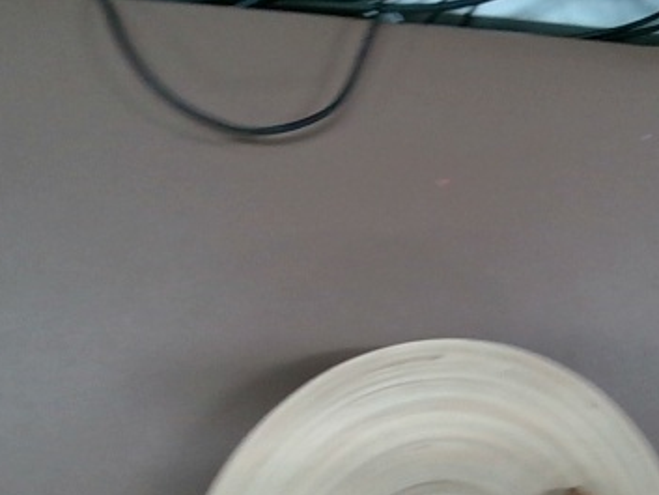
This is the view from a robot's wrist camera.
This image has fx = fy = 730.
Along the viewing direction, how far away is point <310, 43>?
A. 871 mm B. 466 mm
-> B
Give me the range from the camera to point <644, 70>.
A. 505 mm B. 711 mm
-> A
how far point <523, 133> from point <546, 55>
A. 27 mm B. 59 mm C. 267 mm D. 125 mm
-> B
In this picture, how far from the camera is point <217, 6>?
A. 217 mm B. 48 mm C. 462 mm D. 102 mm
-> C
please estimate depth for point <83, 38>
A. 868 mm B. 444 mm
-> B
